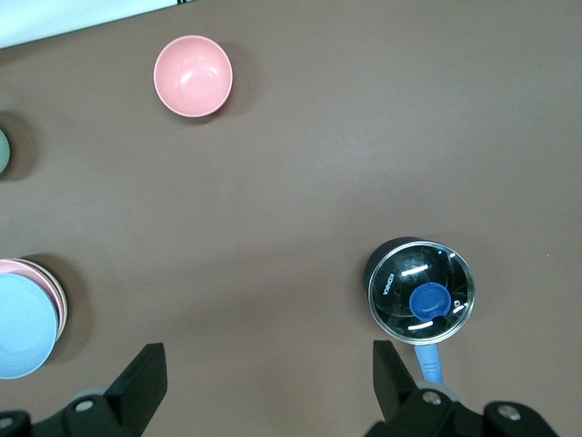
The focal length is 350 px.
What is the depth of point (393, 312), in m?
0.572
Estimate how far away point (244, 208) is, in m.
0.665
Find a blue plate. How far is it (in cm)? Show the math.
Pixel: (23, 326)
Endpoints: (29, 279), (29, 373)
Size in pixels = 373 - 279 = 94 px
True size ≈ 17.7 cm
Distance from the camera = focal length · true size / size in pixels = 350 · 17.7 / 94 = 65.9 cm
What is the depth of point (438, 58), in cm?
61.9
